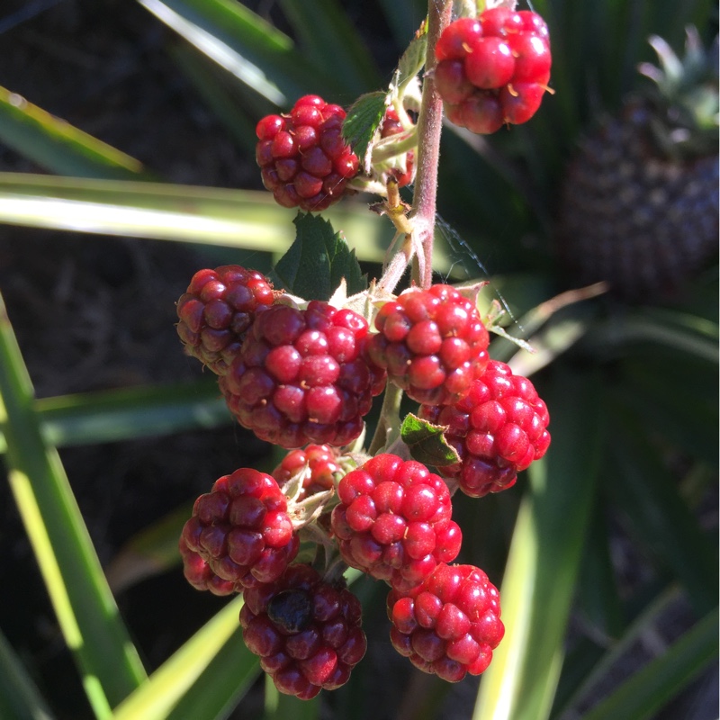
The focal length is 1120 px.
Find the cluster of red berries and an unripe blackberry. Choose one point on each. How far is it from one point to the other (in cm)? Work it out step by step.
Cluster of red berries: at (350, 499), depth ≈ 13.6 cm
Unripe blackberry: at (304, 376), depth ≈ 12.9 cm
Gap in the image plane ≈ 1.6 cm
Depth gap = 13.6 - 12.9 = 0.7 cm
Total distance = sqrt(gap in the image plane^2 + depth gap^2) = sqrt(1.6^2 + 0.7^2) = 1.7 cm
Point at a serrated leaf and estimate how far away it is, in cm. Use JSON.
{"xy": [319, 261], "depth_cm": 15.6}
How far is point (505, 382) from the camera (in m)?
0.145
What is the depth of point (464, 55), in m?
0.125
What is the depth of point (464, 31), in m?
0.126
